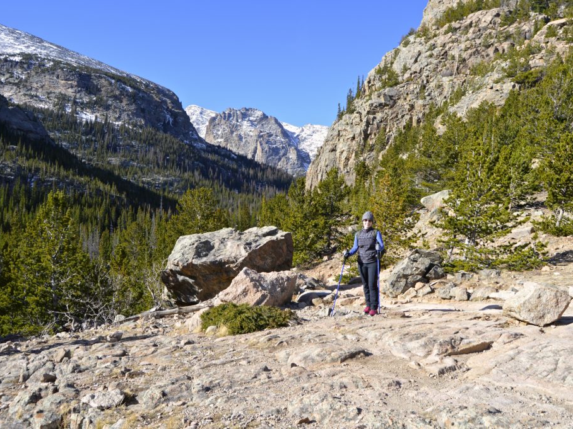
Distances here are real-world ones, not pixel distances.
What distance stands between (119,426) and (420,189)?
125 ft

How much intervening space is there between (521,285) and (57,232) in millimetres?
33610

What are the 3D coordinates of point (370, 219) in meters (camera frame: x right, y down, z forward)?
(2.54, 0.15, 10.13)

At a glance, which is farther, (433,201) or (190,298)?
(433,201)

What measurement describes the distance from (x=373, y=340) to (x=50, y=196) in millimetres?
33862

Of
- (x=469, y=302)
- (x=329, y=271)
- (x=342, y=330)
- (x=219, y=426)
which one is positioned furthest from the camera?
(x=329, y=271)

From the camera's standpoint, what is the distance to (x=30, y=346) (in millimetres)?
11065

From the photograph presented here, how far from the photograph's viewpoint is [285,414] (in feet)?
15.2

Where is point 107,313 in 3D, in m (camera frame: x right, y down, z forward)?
(-14.06, 7.82, 27.47)

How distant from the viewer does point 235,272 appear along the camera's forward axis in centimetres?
2064

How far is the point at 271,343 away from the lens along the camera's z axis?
27.1 ft

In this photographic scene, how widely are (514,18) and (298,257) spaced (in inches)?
3329

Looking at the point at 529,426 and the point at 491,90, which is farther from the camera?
the point at 491,90

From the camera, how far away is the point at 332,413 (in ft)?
14.5

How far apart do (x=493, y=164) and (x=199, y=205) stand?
29.2m

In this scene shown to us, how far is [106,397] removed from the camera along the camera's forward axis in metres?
5.60

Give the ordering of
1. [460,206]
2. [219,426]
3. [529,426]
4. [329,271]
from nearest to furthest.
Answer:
[529,426] < [219,426] < [460,206] < [329,271]

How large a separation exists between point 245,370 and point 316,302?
810cm

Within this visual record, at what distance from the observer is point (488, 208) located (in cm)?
1674

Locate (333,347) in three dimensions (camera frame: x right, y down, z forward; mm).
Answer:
(978, 2751, 6991)

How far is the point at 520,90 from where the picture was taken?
58009 millimetres

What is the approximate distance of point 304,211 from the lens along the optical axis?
33.6 metres

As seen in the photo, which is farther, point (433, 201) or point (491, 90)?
point (491, 90)
